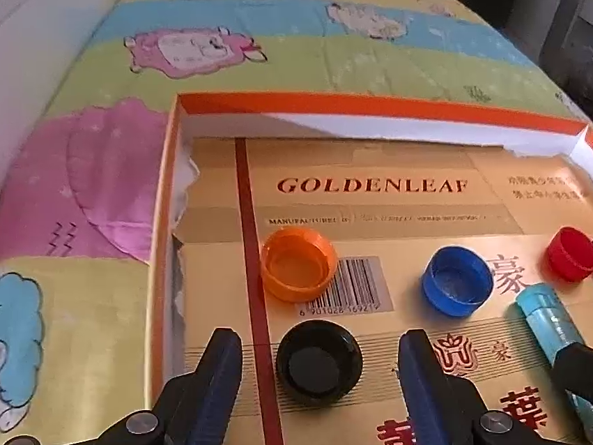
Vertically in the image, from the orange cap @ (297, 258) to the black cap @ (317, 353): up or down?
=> Down
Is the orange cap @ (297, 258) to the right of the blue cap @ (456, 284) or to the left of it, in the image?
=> Left
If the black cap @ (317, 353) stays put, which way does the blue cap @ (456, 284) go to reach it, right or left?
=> Left
